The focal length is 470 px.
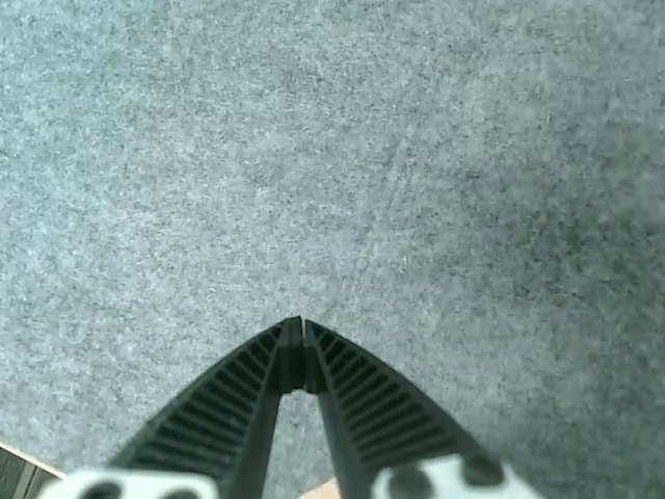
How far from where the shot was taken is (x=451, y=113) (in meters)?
0.245

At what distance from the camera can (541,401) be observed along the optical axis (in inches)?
9.52

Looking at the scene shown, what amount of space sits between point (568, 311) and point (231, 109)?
0.208 metres

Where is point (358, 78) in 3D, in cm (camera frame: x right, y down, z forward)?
(1.5, -9.1, 25.0)

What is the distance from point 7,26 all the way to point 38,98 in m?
0.048

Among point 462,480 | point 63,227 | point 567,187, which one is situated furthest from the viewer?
point 63,227

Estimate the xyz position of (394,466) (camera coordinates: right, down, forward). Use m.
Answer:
(0.010, 0.036, 0.077)

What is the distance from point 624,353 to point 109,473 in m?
0.246

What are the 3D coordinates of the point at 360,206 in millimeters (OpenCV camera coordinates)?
(16, -23, 251)

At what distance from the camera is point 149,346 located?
26.6cm

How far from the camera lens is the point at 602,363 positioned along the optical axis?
0.238 metres

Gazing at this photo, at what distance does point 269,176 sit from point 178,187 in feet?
0.173

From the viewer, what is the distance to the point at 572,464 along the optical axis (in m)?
0.240

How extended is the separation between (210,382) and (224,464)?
2.5cm

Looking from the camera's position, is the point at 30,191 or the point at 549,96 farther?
the point at 30,191

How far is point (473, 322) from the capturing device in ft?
0.802

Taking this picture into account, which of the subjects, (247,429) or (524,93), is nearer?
(247,429)

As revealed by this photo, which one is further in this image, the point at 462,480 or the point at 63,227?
the point at 63,227

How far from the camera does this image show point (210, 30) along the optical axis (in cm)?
26.0

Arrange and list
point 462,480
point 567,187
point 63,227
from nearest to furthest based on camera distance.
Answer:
point 462,480, point 567,187, point 63,227

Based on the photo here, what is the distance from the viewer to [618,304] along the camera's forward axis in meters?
0.237

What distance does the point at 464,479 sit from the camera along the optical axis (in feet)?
0.237

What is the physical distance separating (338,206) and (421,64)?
0.085m
